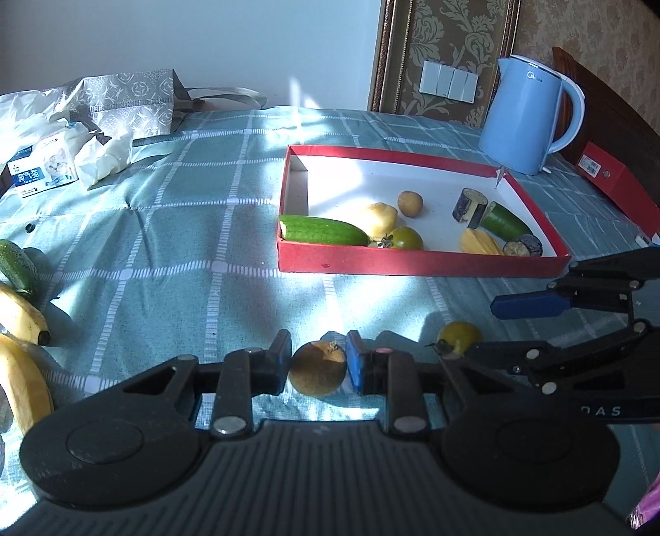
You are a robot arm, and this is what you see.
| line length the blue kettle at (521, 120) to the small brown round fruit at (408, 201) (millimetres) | 393 |
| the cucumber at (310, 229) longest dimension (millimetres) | 74 |
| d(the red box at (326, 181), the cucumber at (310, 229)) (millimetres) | 140 |
